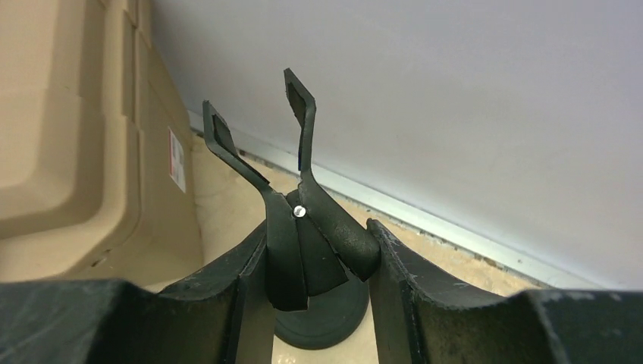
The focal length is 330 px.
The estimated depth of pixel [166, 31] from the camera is 29 centimeters.
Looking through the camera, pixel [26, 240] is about 15 centimeters away.
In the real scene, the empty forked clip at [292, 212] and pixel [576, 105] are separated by 17 centimeters, point to point.
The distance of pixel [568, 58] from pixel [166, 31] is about 30 centimeters.
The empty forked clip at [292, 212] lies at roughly 11 centimeters from the camera.
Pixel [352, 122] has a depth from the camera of 29 centimeters.
